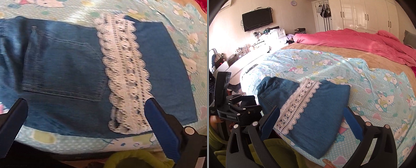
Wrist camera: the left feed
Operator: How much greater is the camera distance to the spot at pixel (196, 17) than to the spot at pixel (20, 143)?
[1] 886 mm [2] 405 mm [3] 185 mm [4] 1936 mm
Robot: 2
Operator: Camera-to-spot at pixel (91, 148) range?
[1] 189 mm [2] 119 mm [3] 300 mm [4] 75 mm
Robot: 1
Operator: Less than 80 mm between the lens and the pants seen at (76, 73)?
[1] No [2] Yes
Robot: 1
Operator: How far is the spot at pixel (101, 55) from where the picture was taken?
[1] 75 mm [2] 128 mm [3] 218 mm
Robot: 3
